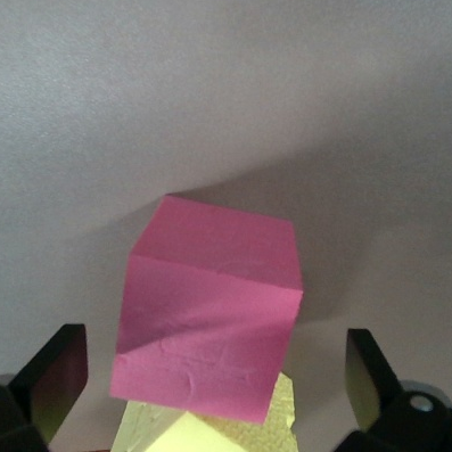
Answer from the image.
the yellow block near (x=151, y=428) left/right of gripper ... Left.
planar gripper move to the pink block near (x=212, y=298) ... Left: 0.1 cm / up: 2.4 cm.
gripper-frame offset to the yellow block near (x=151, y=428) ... Left: 2.8 cm / down: 4.1 cm / forward: 1.4 cm.
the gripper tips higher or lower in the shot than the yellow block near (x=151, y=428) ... Higher.
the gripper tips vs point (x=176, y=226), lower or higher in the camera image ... Lower.
